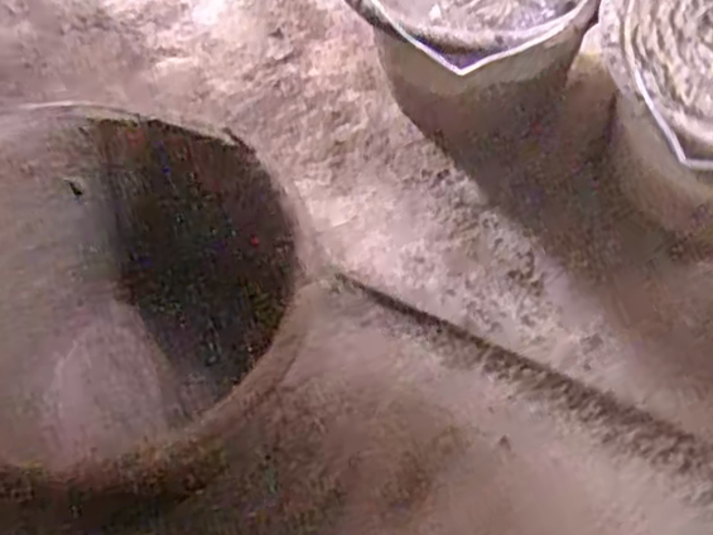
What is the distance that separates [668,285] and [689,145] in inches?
6.78

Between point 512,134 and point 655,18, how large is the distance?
149mm

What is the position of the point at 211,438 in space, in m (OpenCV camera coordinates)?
(-0.098, 0.117, 0.621)

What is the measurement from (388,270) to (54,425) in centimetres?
26.3

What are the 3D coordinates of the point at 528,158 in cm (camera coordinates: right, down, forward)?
(13.9, -8.8, 69.6)

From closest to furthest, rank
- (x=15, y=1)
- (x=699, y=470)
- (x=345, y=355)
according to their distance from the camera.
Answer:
(x=699, y=470) < (x=345, y=355) < (x=15, y=1)

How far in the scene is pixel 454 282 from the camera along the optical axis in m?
0.660

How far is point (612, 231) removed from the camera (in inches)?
26.16

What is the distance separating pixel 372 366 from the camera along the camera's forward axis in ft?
2.110

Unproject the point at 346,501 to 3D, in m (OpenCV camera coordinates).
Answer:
(-0.006, 0.157, 0.603)

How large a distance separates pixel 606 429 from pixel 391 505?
15.7 centimetres

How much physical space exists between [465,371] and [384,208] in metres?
0.148

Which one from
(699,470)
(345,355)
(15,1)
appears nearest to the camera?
(699,470)

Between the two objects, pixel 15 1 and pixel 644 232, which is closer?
pixel 644 232

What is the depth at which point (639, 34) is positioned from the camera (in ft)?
1.967

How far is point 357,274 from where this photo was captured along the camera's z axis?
2.202 feet

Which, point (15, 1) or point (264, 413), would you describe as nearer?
point (264, 413)

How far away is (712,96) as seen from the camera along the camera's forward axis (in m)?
0.570

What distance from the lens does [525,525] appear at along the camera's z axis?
58.6 centimetres

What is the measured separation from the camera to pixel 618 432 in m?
0.606

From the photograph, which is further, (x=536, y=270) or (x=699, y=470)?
(x=536, y=270)

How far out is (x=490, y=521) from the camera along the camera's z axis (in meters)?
0.590

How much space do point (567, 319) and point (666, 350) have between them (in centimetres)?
7.5
